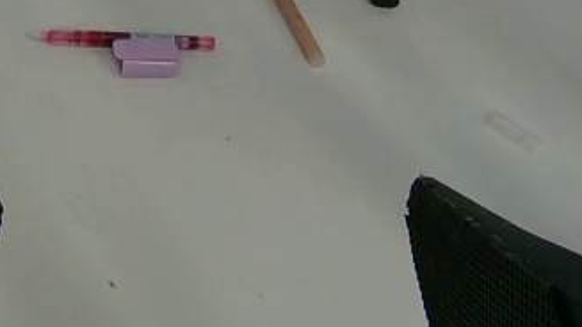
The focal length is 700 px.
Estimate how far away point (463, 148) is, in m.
0.498
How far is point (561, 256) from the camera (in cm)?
9.9
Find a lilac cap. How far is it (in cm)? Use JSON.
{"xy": [143, 57], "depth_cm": 43.2}
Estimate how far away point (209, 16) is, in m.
0.492
